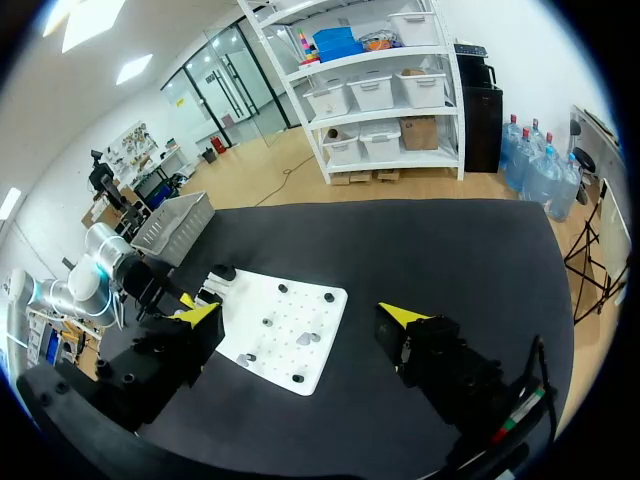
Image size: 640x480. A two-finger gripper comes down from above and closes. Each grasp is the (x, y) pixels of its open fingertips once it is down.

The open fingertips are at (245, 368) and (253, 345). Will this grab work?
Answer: Yes

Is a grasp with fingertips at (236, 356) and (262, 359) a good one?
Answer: No

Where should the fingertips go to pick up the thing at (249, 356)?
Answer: [[247, 373], [250, 343]]

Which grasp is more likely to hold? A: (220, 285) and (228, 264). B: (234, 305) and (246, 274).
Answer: A

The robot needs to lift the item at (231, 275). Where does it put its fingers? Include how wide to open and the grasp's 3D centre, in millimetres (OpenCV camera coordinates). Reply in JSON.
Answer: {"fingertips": [[218, 290], [231, 260]], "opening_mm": 69, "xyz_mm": [-162, 82, 392]}

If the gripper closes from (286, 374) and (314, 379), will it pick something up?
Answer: Yes

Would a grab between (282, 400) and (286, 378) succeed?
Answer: No

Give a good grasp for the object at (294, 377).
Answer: [[297, 390], [301, 367]]

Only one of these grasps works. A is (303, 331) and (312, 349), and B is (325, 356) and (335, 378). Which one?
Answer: A

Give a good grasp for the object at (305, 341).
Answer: [[305, 328], [312, 349]]

